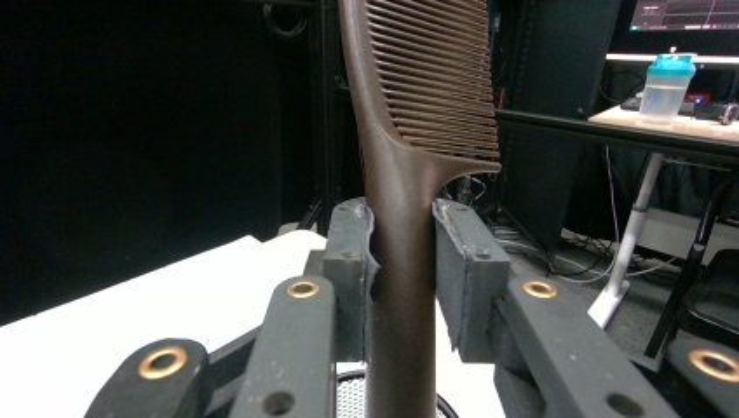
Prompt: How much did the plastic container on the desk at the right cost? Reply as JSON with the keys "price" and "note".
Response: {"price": null, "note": "The photo can't show what the container cost."}

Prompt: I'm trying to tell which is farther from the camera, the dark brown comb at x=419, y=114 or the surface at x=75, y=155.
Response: the surface at x=75, y=155

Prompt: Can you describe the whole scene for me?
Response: A dark gripper with brass-colored rings at its joints is holding a brown comb upright above a white surface. Behind it, the left side is mostly black, while on the right there is a desk with a teal-topped bottle and part of a screen.

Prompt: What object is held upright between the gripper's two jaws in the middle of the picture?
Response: A brown comb

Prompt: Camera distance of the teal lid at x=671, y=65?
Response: about 86.0 cm

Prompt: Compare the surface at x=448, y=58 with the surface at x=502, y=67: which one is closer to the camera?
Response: the surface at x=448, y=58

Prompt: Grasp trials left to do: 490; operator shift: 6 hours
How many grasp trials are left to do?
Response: There are 490 grasp trials left to do.

